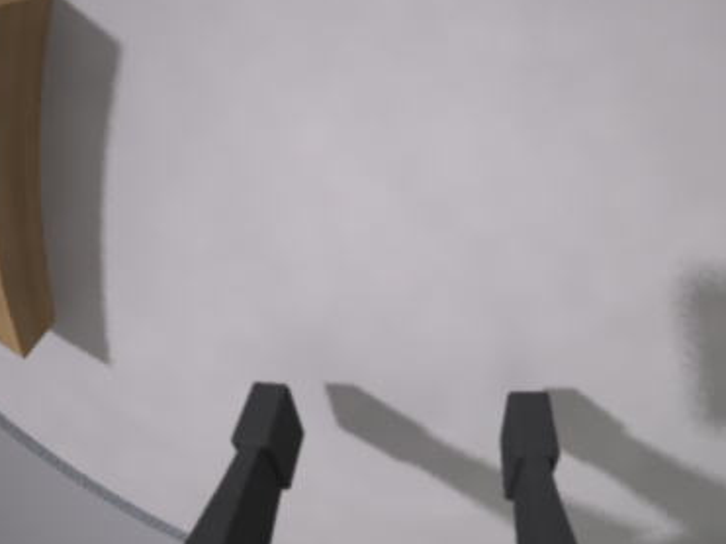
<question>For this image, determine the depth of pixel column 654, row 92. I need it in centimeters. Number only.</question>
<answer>5.5</answer>
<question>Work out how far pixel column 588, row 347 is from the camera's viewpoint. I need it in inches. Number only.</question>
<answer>3.4</answer>
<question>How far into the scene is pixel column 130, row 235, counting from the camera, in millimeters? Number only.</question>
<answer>95</answer>
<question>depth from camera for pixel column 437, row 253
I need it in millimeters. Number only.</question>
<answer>82</answer>
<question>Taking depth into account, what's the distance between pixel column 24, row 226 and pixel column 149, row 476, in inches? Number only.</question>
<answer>5.4</answer>
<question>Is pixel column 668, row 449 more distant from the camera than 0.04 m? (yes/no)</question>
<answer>yes</answer>
